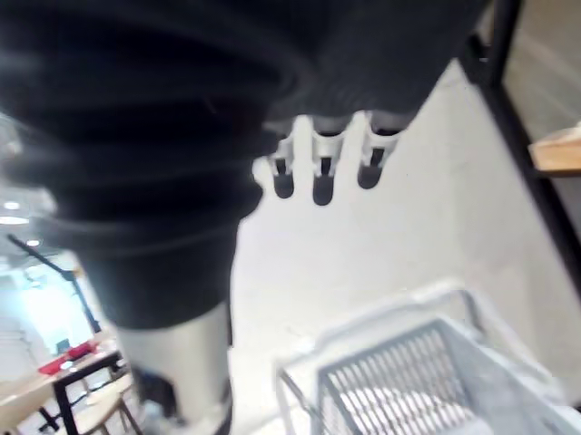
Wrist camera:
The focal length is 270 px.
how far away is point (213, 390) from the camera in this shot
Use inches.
4.1 in
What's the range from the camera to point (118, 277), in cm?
6.7 cm
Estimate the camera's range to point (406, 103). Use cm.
8.2 cm
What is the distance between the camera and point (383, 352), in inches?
18.7 in
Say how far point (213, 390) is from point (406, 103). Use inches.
4.7 in
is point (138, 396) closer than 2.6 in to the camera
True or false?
False
